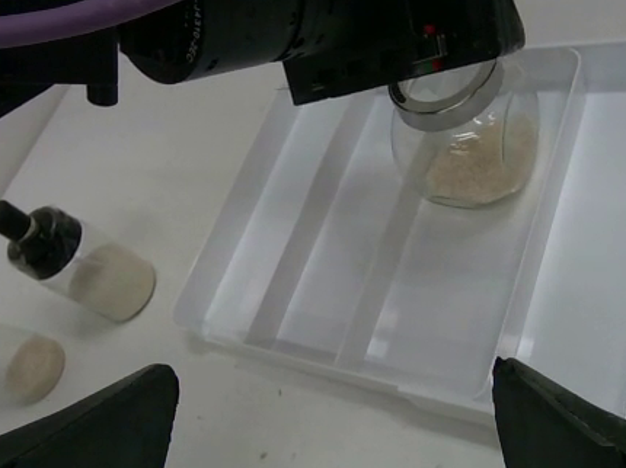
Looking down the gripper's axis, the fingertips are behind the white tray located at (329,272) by 8.8 in.
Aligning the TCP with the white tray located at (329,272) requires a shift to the left.
